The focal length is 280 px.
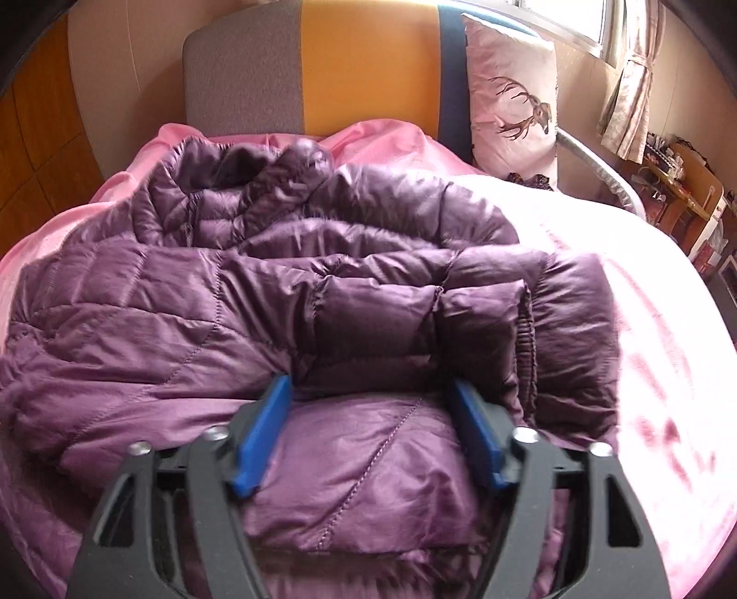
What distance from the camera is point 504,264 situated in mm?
111

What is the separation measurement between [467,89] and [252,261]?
2.747ft

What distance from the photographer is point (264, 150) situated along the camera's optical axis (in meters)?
0.174

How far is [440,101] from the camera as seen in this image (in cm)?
64.0

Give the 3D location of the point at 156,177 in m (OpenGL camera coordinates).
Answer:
(-0.151, 0.095, -0.144)

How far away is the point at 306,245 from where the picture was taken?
13.3cm

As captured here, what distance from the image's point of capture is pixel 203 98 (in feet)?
1.823

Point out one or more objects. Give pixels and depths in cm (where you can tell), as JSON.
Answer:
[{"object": "headboard", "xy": [294, 68]}, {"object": "pink bed", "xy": [645, 331]}, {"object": "purple jacket", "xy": [285, 298], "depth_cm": 10.8}, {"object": "pillow", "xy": [511, 97], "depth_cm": 52.5}]

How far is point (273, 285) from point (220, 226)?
0.068 meters

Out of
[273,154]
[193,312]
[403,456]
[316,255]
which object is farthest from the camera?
[273,154]

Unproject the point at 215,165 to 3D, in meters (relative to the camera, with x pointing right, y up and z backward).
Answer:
(-0.112, 0.106, -0.167)

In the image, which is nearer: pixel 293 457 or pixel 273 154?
pixel 293 457

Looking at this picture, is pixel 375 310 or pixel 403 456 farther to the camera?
pixel 375 310

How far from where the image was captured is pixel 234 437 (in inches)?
2.62

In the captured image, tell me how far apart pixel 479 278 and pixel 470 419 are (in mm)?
57

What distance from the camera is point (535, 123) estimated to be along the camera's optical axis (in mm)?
556

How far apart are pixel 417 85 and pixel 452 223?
758mm

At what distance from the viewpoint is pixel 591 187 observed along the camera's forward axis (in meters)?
1.110
